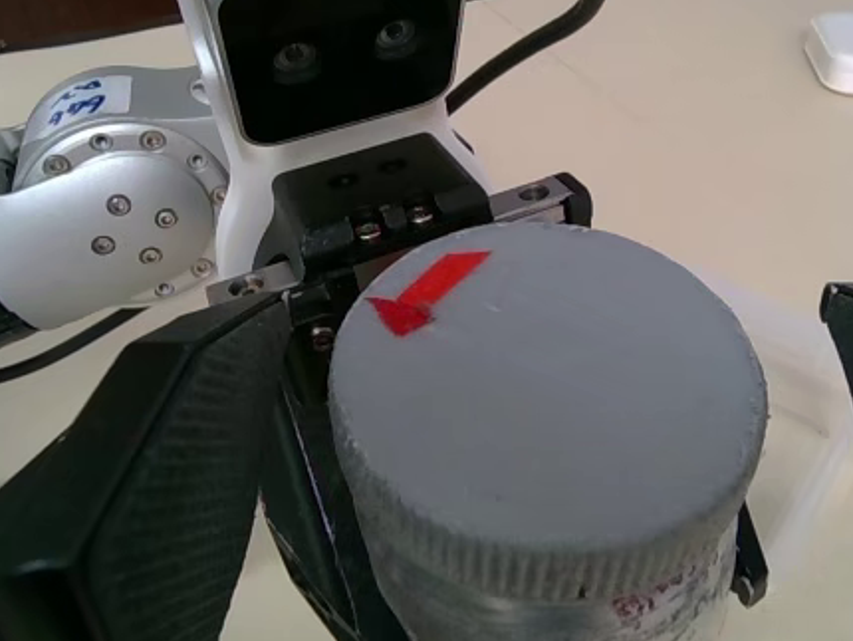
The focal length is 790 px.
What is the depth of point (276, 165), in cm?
15.5
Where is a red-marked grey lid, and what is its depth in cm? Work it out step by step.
Location: (542, 415)
Endpoints: (332, 410), (766, 410)
Apparent span = 766 − 332 = 434 px
True span ≈ 4.7 cm
Distance from the camera = focal length × true span ÷ apparent span = 790 × 4.7 ÷ 434 = 8.6 cm
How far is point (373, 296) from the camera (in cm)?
9.5
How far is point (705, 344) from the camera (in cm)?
9.0
